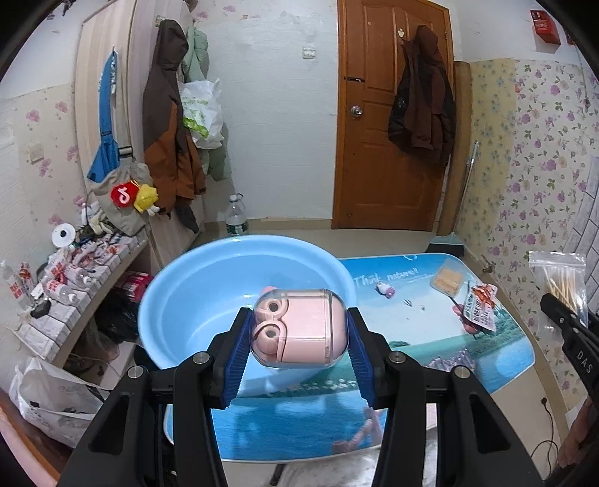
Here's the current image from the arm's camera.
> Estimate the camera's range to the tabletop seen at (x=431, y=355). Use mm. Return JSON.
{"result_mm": 271}
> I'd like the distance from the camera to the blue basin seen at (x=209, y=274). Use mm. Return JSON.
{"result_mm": 343}
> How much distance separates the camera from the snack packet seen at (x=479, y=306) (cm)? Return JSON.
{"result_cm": 33.4}
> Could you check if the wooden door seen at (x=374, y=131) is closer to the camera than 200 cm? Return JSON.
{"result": true}
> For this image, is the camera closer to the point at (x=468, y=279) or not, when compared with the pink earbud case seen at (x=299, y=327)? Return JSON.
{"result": false}
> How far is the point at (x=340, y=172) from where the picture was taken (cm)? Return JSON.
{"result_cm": 156.6}
